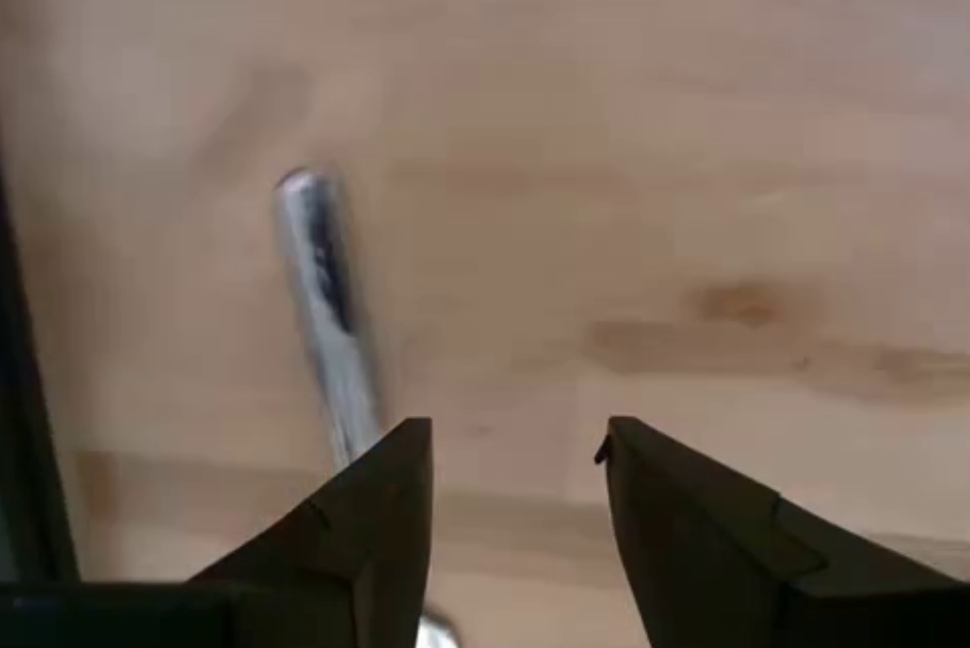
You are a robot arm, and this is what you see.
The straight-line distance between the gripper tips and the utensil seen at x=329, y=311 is 5.9 cm.
